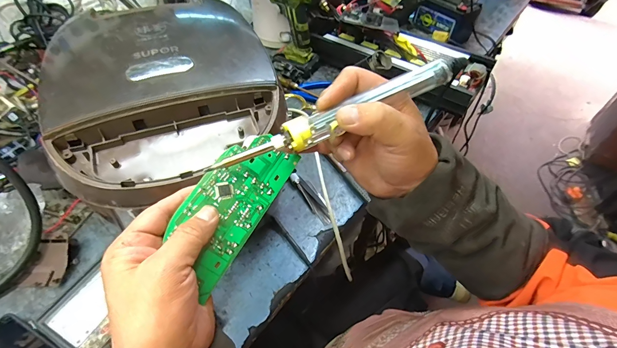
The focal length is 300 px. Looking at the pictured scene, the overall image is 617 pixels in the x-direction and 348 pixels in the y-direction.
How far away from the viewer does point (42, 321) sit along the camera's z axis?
0.349m

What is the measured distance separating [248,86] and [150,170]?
130mm

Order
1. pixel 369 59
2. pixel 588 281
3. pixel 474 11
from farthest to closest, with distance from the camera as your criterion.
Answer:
pixel 474 11 → pixel 369 59 → pixel 588 281

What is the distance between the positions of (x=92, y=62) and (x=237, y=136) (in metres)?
0.166

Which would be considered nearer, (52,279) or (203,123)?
(203,123)

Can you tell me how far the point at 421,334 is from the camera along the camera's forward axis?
259mm

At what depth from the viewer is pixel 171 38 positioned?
0.344 meters

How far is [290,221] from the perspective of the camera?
1.619 feet

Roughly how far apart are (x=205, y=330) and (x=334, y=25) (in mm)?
785

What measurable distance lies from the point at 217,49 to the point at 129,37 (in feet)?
0.325

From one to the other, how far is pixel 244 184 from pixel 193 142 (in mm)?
79

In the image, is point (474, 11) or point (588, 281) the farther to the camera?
point (474, 11)

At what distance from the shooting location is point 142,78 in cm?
30.2

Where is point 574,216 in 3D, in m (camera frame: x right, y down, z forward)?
(1.319, 0.210, 1.498)

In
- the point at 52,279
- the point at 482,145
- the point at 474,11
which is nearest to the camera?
the point at 52,279

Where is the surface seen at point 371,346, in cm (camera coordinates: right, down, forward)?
(6.9, 18.9, 33.2)

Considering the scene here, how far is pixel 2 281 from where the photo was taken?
1.342ft

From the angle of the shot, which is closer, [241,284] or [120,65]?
[120,65]

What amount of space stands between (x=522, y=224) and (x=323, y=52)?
60.3cm

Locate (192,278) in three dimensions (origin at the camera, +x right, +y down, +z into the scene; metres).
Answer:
(-0.084, 0.075, 0.218)

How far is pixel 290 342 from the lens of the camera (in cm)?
50.3

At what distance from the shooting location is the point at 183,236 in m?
0.225

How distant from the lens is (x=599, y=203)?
1.512 metres
